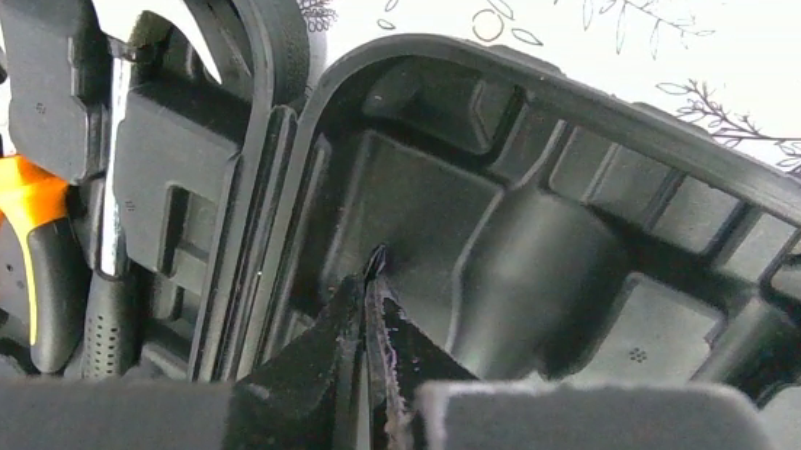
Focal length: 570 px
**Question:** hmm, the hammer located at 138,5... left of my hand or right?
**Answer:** left

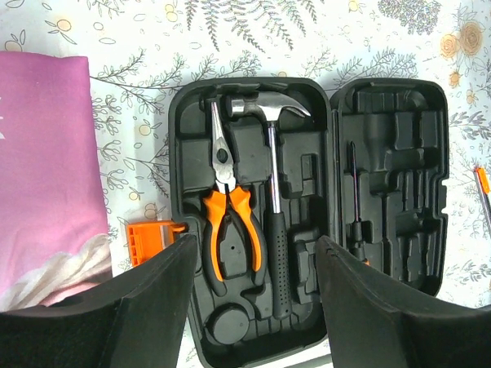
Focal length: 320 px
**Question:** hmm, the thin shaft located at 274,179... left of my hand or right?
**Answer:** right

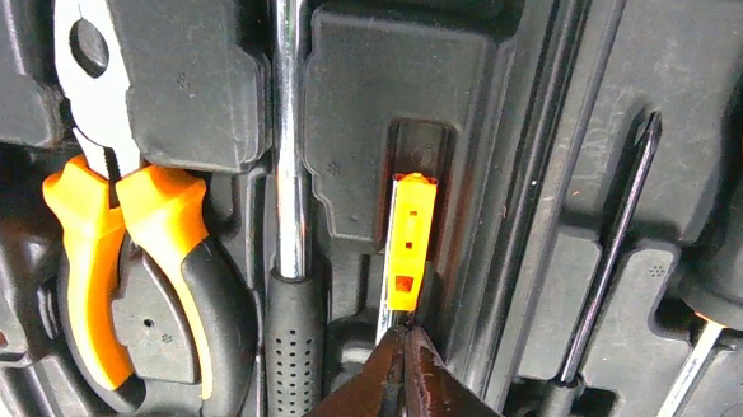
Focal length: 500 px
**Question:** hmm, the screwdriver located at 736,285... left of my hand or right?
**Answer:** right

